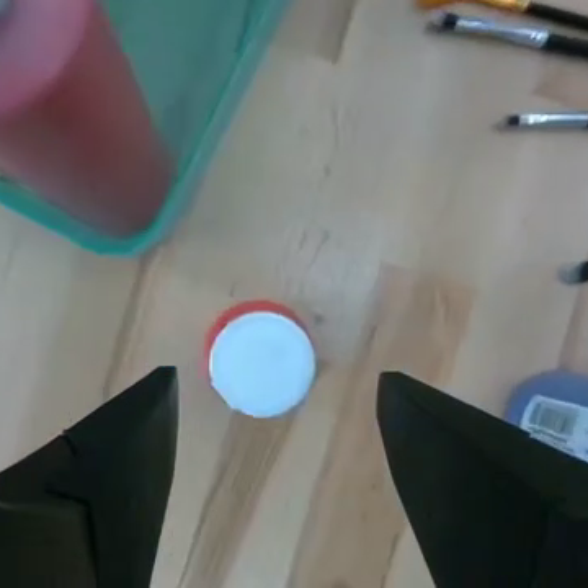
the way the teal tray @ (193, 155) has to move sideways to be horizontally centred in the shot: right.
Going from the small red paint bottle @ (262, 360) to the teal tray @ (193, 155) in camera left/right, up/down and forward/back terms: 2.5cm to the left, 7.9cm up and 10.3cm forward.
